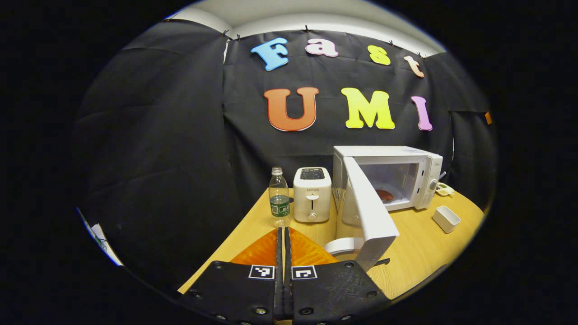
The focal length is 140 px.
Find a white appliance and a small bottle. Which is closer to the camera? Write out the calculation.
White appliance: pixel (312, 181), depth ≈ 42.7 cm
Small bottle: pixel (277, 184), depth ≈ 38.3 cm
Compare the depths: 38.3 < 42.7
Answer: small bottle
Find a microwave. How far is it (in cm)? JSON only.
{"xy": [386, 175], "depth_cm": 52.9}
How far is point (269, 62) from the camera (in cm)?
67.7
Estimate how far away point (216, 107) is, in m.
0.644
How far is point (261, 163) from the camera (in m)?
0.790
